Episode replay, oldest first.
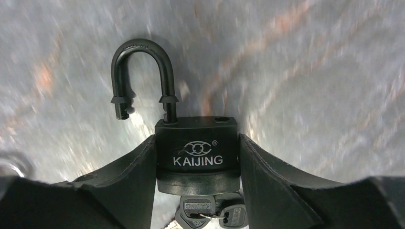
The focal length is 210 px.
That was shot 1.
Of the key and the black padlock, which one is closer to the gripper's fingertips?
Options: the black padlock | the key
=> the black padlock
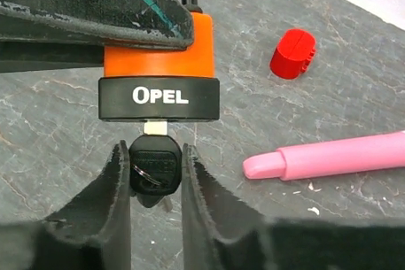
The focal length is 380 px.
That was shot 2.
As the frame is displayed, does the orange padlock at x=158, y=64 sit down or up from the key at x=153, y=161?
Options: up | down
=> up
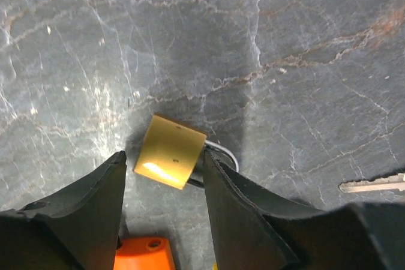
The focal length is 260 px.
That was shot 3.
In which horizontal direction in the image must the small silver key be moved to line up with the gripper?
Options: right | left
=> left
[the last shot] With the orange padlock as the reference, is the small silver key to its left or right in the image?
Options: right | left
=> right
